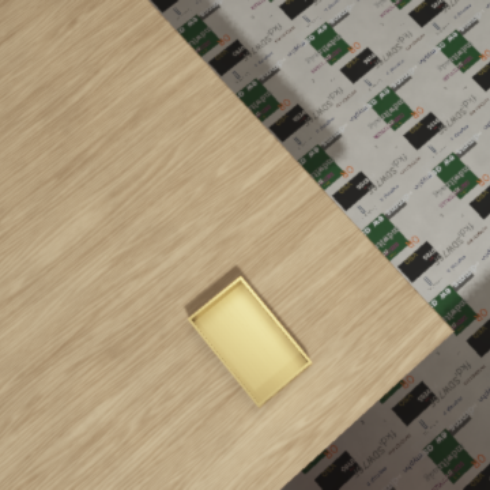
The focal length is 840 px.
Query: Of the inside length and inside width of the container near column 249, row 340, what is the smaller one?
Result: 3 in
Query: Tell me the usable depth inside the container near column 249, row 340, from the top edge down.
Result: 1 in
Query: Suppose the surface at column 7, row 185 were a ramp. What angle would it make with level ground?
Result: 0 deg
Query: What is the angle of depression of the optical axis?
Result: 75 deg
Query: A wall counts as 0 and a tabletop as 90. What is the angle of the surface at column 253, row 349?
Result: 90 deg
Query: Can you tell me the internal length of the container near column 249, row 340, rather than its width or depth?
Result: 5 in
